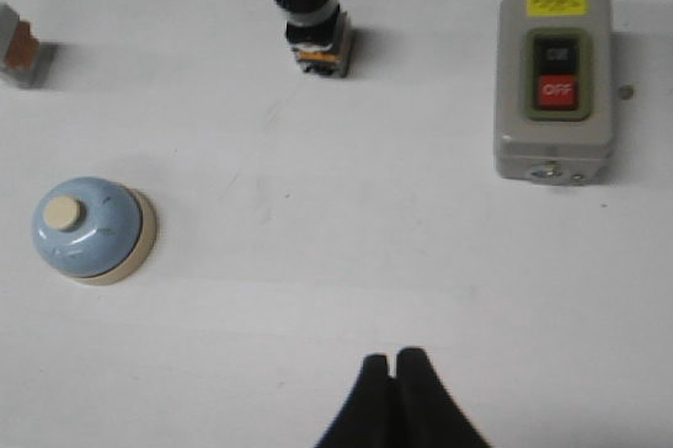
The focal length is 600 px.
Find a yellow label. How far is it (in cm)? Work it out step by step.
Location: (545, 4)
Opposite edges: (525, 4), (587, 4)
Apparent span = 587 - 525 = 62 px
Real span ≈ 3.2 cm
Distance = focal length × real span / apparent span = 600 × 3.2 / 62 = 31.0 cm
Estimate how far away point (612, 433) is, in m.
0.305
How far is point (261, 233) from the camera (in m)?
0.358
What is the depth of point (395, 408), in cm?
9.2
